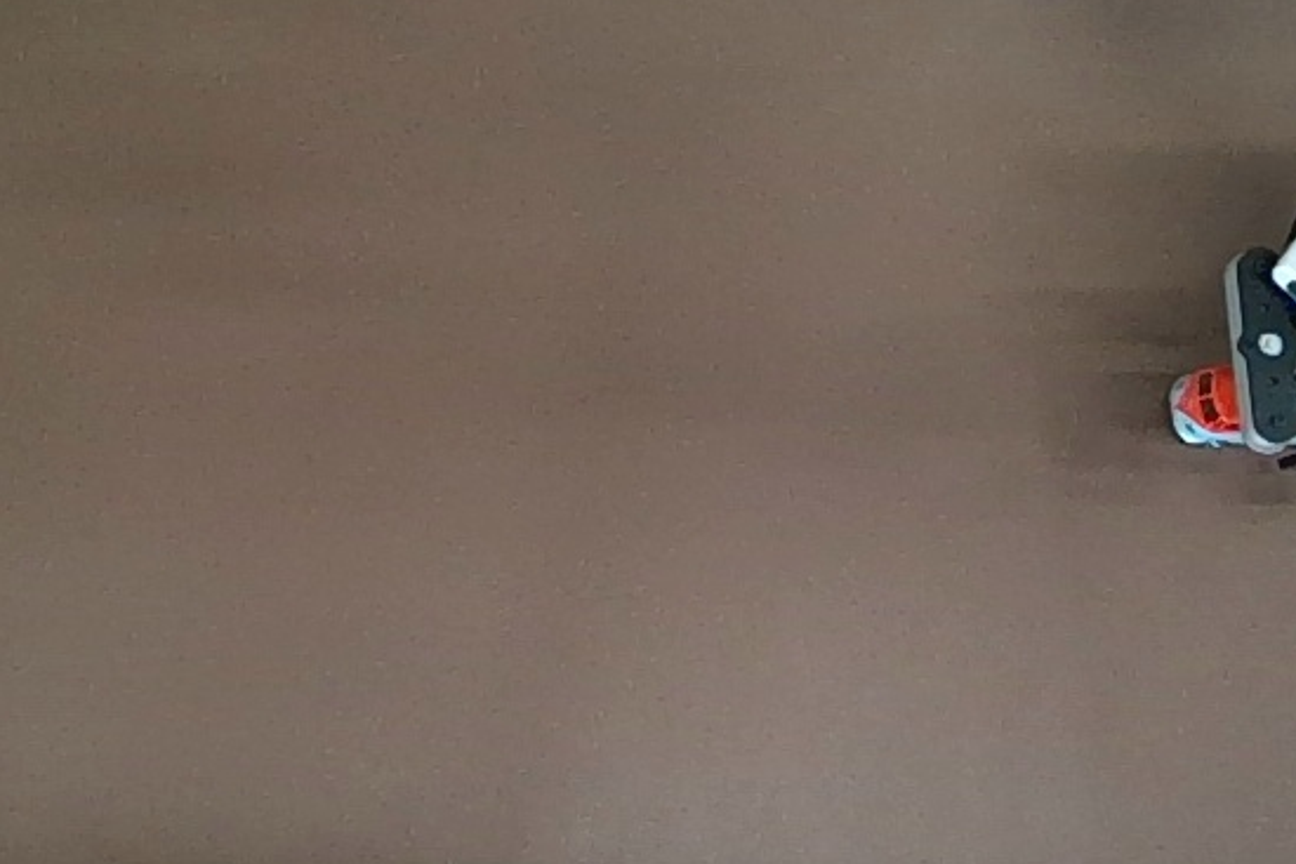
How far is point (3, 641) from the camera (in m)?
1.039
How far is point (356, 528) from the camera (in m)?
1.066
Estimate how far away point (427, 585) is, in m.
1.052
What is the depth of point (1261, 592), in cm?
105.1
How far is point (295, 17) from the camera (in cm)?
119.1
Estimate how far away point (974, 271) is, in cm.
112.5
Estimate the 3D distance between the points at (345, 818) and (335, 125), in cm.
50.4
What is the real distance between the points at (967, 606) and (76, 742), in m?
0.607
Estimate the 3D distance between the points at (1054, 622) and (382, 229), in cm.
54.5
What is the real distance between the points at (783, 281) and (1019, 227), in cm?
18.1
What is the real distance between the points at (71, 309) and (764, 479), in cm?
51.2
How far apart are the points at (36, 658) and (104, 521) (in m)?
0.102
